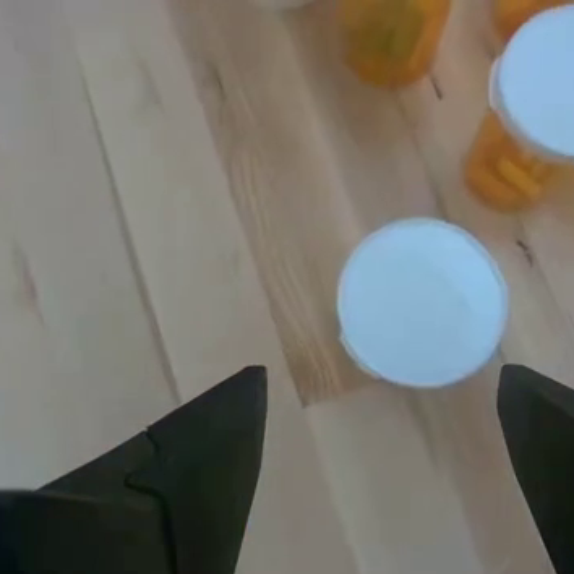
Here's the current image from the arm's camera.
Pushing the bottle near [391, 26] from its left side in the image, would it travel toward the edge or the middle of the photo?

The edge

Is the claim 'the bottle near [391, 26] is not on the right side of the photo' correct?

No

